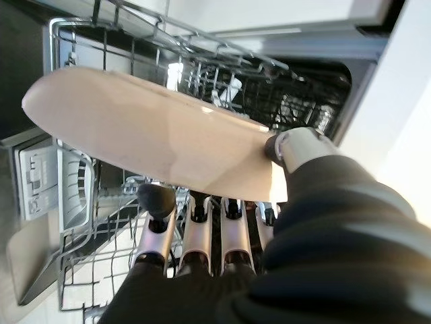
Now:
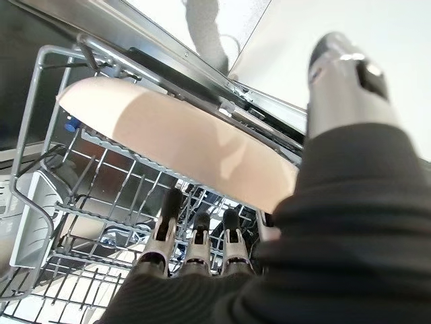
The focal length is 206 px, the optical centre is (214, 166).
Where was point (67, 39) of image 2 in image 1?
[40, 22]
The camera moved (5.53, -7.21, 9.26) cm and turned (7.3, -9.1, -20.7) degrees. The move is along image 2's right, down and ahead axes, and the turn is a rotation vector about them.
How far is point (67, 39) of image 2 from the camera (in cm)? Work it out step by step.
Match in image 1: (40, 22)
Lens distortion: small
Without the rotation = (40, 22) rotated by (-7.3, 9.1, 20.7) degrees = (146, 31)
Disparity in x = 146 - 67 = 79 px
Pixels from centre = 146 - 214 = -68 px
Depth = (focal length × move right - pixels from centre × move ahead) / disparity = (206 × 5.53 - (-68) × 9.26) / 79 = (1139.18 - (-629.68)) / 79 = 1768.86 / 79 = 22.4 cm
